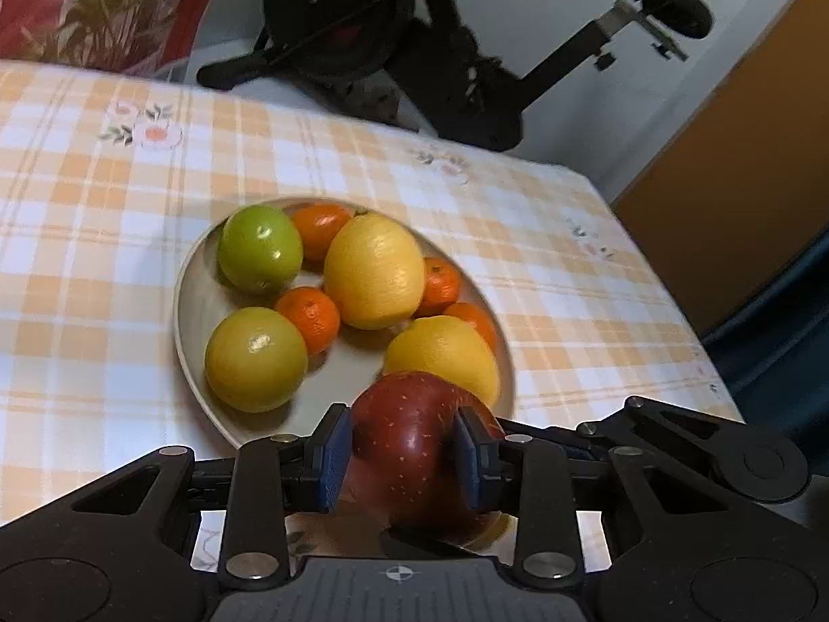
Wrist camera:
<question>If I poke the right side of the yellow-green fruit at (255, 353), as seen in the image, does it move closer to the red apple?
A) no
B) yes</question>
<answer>A</answer>
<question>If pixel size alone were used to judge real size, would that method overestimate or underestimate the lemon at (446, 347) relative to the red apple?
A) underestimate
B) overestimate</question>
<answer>A</answer>
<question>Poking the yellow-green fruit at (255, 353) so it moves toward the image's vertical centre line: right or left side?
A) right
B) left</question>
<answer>B</answer>
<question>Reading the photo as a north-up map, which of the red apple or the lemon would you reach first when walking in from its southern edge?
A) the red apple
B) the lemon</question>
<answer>A</answer>
